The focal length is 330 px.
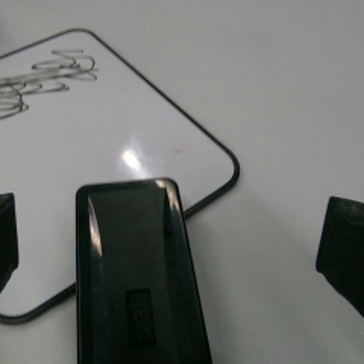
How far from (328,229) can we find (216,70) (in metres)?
0.196

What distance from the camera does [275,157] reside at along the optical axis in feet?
0.703

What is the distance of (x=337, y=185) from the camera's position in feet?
0.672

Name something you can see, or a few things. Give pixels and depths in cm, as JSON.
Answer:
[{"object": "eraser", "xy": [138, 276], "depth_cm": 13.2}]

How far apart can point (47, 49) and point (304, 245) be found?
24.2cm

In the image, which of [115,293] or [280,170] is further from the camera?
[280,170]

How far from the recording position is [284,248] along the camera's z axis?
17.9 centimetres

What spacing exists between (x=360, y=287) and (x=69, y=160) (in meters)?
0.164

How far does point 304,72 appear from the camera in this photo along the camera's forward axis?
0.265m

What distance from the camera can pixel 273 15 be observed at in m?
0.310

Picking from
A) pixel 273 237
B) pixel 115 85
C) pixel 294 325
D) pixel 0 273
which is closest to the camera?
pixel 0 273

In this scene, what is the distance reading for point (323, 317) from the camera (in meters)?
0.161

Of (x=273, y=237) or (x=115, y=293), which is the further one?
(x=273, y=237)

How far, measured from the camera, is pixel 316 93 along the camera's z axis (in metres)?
0.252

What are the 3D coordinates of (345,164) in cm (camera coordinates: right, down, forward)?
(9.7, -1.1, 21.5)

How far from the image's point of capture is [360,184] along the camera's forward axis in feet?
0.677

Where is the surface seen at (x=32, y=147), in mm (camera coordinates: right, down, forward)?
(-97, -22, 202)

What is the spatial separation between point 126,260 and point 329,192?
0.128m
